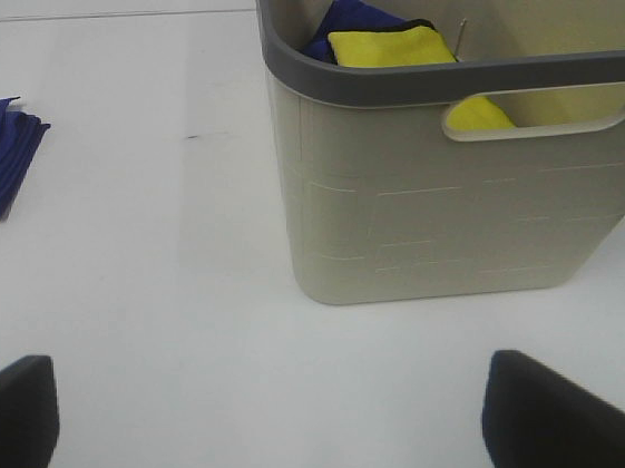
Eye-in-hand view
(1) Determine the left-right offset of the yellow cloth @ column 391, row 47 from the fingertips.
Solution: Right 11.6 centimetres.
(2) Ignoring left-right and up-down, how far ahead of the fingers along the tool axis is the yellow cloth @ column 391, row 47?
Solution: ~41.9 centimetres.
